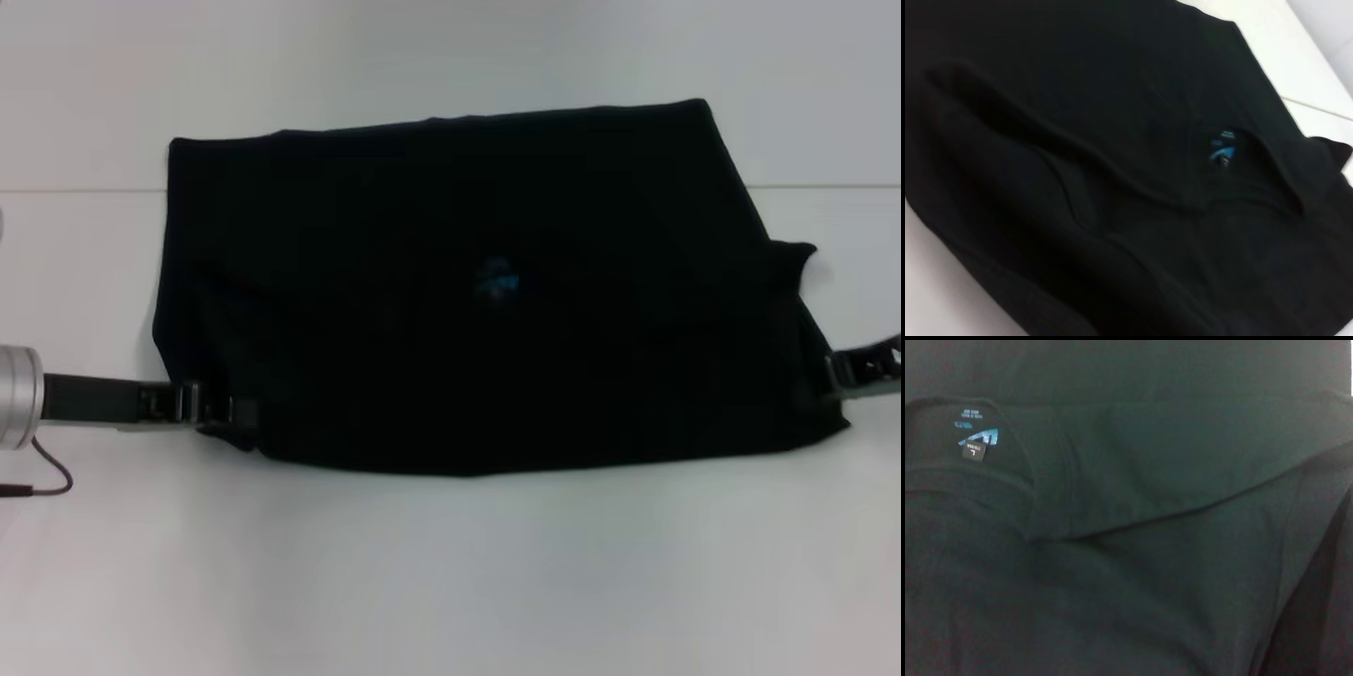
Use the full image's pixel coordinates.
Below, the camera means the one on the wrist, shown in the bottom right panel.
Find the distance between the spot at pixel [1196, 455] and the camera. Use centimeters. 26.9 cm
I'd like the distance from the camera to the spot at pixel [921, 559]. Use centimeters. 28.9 cm
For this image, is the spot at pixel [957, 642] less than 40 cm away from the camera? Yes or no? yes
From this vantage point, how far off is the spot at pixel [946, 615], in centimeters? 27.4 cm
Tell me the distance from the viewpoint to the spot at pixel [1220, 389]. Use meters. 0.279 m
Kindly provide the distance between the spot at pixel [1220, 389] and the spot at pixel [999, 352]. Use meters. 0.191 m
